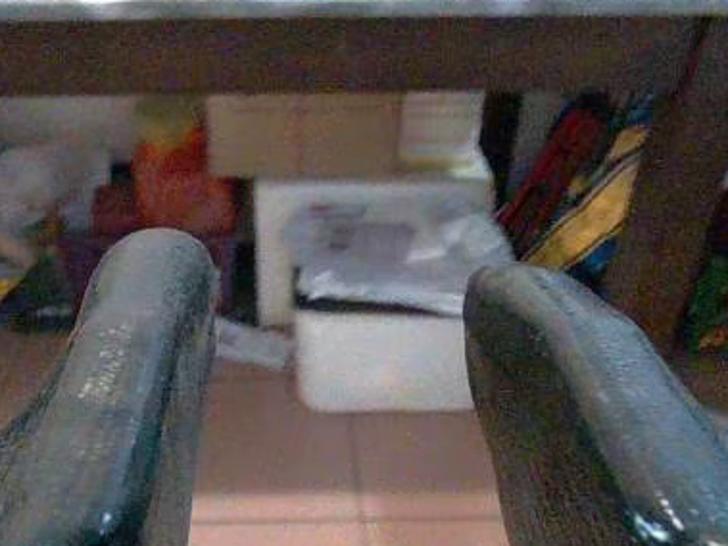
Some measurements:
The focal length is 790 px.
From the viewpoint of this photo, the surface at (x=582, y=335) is 7.9 centimeters away.
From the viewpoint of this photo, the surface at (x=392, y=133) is 116.6 centimeters away.
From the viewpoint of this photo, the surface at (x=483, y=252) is 108.2 centimeters away.
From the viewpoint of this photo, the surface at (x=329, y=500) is 103.9 centimeters away.
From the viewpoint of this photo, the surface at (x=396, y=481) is 107.3 centimeters away.
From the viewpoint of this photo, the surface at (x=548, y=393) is 8.0 centimeters away.
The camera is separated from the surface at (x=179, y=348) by 7.3 centimeters.
